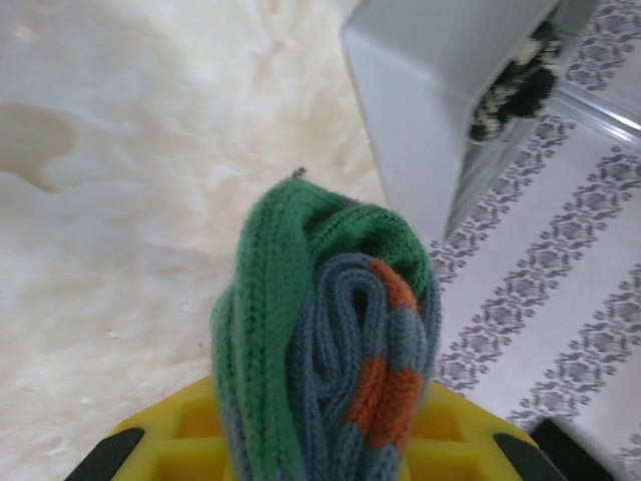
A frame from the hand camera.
Do you think the spot at pixel (41, 199) or the spot at pixel (496, 359) is closer to the camera? Answer: The spot at pixel (41, 199).
Do you think the spot at pixel (464, 122) or the spot at pixel (612, 133) is closer to the camera? Answer: The spot at pixel (464, 122).
Do you think the spot at pixel (199, 316) or the spot at pixel (534, 276) is closer to the camera? Answer: The spot at pixel (199, 316).
Report the depth value at the spot at pixel (568, 288). Answer in centimeters. Answer: 63.0 centimetres.
If you stretched a string from the spot at pixel (534, 276) straight to the spot at pixel (612, 133), how long would it be, in centimeters? Answer: 26.6 centimetres.
